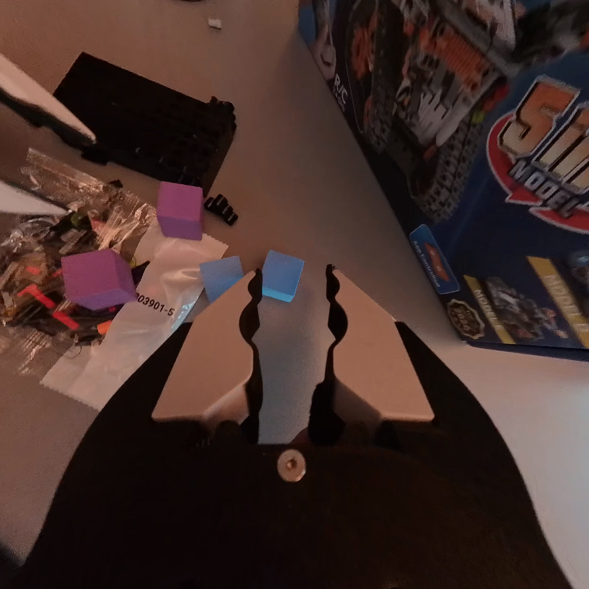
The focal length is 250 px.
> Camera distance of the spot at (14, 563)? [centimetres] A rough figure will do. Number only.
13
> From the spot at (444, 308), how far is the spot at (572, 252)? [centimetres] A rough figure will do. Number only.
10
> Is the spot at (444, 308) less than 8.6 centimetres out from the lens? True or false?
false
